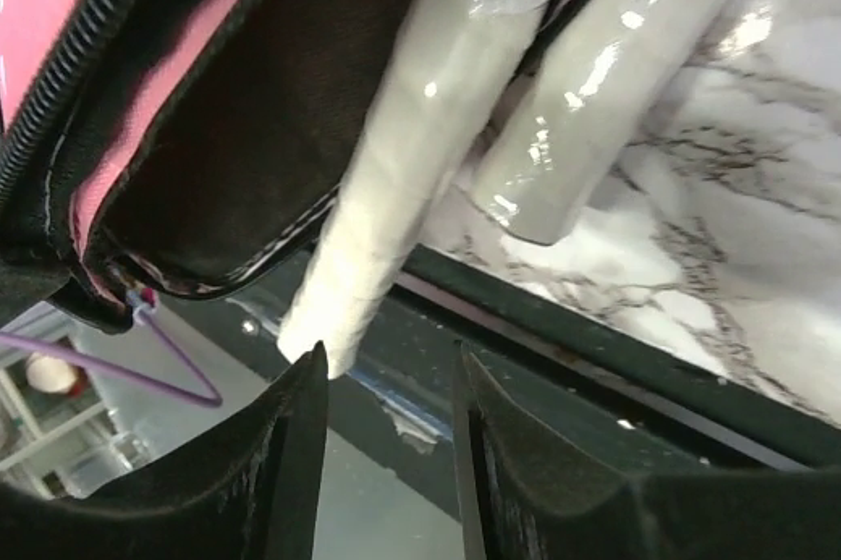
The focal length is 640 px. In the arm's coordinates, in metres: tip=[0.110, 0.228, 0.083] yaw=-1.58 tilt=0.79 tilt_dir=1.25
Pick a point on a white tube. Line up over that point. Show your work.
White tube: at (607, 68)
Where the gripper would land: (559, 237)
Offset right in the picture ≈ 0.018 m
Offset up in the picture ≈ 0.061 m
Picture right, in the arm's axes = (cos(yaw), sin(yaw)) = (cos(-1.58), sin(-1.58)) = (-0.009, -1.000)
Picture up, in the arm's axes = (-sin(yaw), cos(yaw)) = (1.000, -0.009)
Move = offset right · picture right + offset up · picture up = 0.018 · (-0.009, -1.000) + 0.061 · (1.000, -0.009) = (0.061, -0.019) m
New position = tip + move = (0.110, 0.228) + (0.061, -0.019) = (0.171, 0.209) m
Distance to move = √(0.061² + (-0.019)²) = 0.064 m
Lined up to begin with (within 0.02 m)? 0.064 ≥ 0.02, so no
